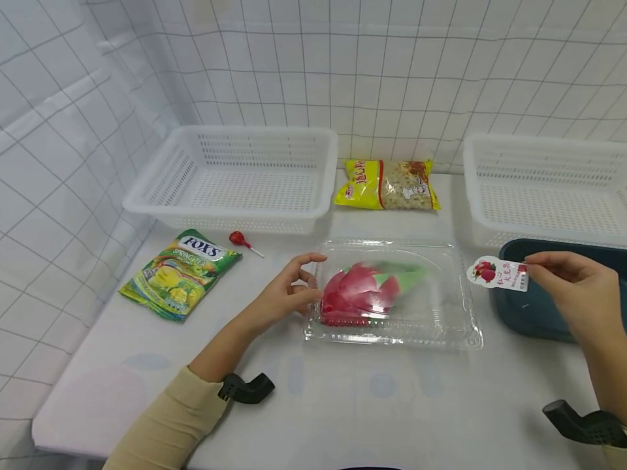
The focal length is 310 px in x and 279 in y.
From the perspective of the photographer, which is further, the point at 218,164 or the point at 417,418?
the point at 218,164

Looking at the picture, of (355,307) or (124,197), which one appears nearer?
(355,307)

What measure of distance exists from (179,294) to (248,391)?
207 millimetres

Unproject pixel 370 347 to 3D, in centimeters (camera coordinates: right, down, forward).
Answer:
(8.3, 17.9, 44.7)

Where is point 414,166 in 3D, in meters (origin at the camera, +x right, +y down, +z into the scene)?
(0.206, -0.154, 0.628)

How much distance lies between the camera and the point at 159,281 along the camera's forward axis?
0.514 meters

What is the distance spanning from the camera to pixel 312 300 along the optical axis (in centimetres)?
39.6

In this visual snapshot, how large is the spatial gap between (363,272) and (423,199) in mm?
251

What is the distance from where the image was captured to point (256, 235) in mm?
587

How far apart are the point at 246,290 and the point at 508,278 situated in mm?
390

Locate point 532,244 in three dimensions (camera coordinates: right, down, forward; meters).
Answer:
(0.348, 0.017, 0.478)

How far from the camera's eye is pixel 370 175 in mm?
609

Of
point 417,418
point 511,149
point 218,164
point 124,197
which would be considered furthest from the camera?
point 218,164

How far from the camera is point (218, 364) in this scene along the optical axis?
1.247ft

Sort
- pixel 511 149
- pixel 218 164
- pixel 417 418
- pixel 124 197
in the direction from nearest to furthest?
pixel 417 418 < pixel 124 197 < pixel 511 149 < pixel 218 164

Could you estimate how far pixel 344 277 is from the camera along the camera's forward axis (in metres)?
0.432

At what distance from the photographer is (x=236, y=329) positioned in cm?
38.8

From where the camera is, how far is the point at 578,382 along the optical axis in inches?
15.71

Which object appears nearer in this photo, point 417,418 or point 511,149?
point 417,418

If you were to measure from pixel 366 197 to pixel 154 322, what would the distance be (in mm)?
428

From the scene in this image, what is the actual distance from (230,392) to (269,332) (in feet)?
0.362

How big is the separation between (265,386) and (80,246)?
32.3 centimetres

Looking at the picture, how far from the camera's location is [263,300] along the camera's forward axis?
1.333 feet
